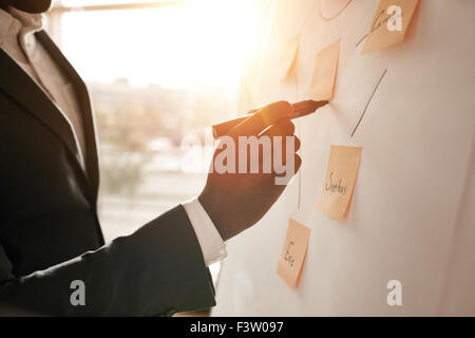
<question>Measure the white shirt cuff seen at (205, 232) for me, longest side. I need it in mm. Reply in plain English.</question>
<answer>At its longest, the white shirt cuff seen at (205, 232) measures roughly 70 mm.</answer>
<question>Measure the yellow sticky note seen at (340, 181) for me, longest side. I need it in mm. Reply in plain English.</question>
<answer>At its longest, the yellow sticky note seen at (340, 181) measures roughly 75 mm.</answer>
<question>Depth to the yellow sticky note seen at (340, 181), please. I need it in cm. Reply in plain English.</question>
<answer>Measured from the camera, the yellow sticky note seen at (340, 181) is 55.0 cm away.</answer>
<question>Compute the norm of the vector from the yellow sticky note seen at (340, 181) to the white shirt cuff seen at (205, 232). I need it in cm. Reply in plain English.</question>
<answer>The actual distance between the yellow sticky note seen at (340, 181) and the white shirt cuff seen at (205, 232) is close to 15.3 cm.</answer>
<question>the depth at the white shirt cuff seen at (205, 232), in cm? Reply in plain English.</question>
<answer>From the lens, the white shirt cuff seen at (205, 232) is about 54.0 cm away.</answer>
